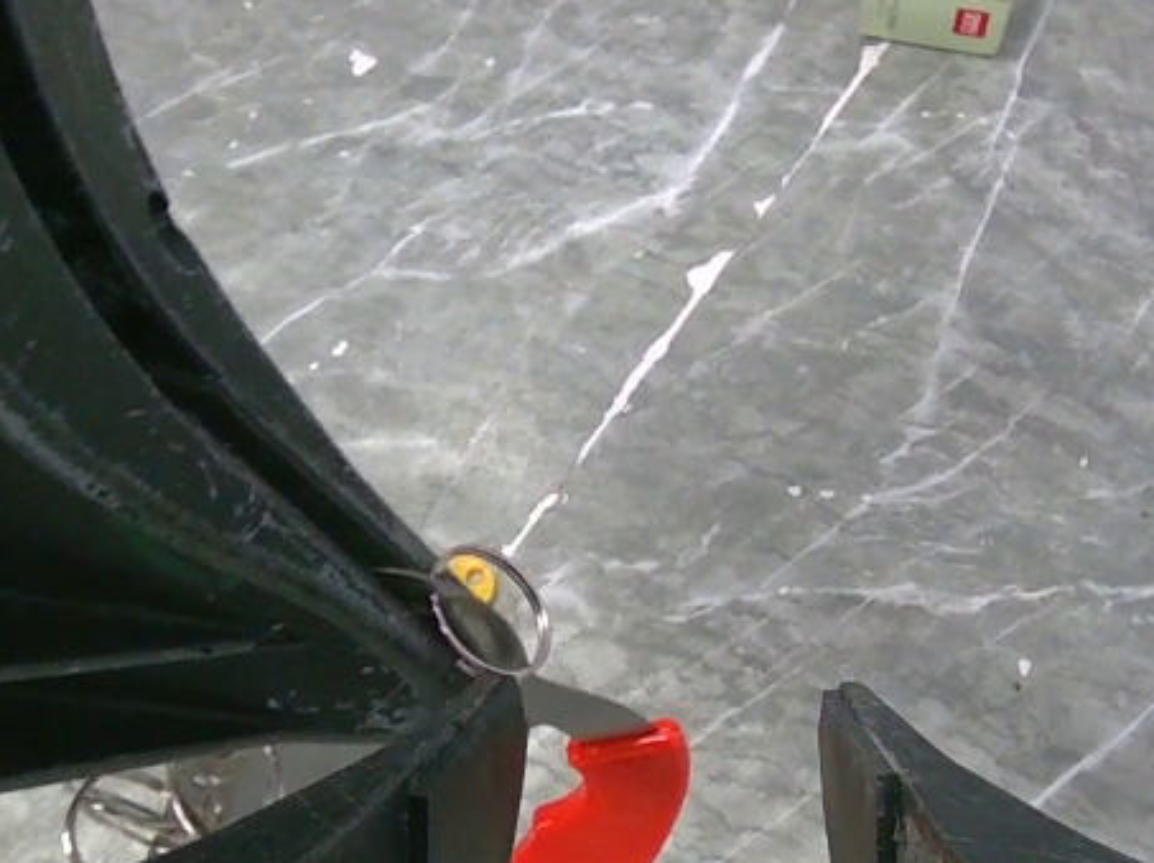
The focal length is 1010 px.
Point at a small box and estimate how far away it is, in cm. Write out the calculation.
Position in the image: (976, 26)
Edges: (862, 15), (1007, 15)
Size in the image = 1007 − 862 = 145 px
True size ≈ 5.5 cm
Depth = focal length × true size / size in the image = 1010 × 5.5 / 145 = 38.3 cm
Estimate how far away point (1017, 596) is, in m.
0.322
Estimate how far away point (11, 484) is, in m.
0.105
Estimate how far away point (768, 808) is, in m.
0.303
